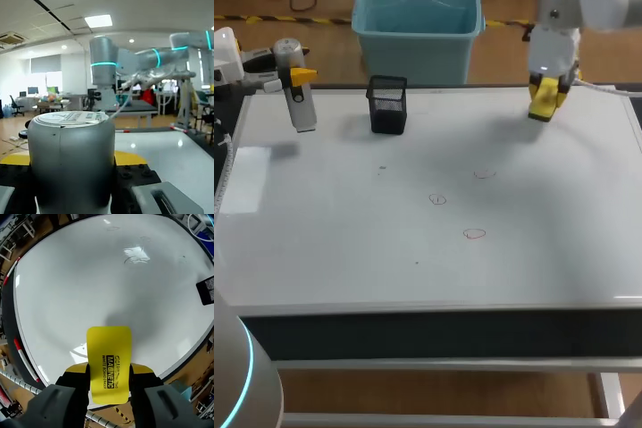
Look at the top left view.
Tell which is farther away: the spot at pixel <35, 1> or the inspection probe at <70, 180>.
The spot at pixel <35, 1>
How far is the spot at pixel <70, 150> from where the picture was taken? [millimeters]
65 millimeters
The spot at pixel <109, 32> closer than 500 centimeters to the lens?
Yep
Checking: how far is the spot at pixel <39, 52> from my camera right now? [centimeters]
465 centimeters
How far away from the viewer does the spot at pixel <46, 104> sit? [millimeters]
2173 millimeters
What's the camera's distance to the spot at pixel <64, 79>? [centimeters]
511 centimeters
